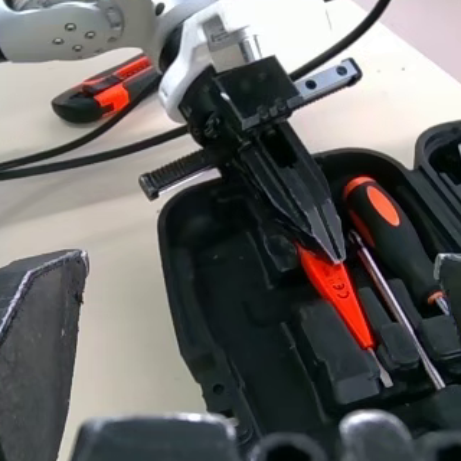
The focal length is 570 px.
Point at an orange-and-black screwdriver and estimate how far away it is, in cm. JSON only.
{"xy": [383, 226], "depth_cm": 28.4}
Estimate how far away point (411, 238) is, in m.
0.28
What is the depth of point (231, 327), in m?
0.27
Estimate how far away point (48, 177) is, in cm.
36.3
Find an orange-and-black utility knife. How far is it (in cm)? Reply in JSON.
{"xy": [103, 95], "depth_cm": 39.5}
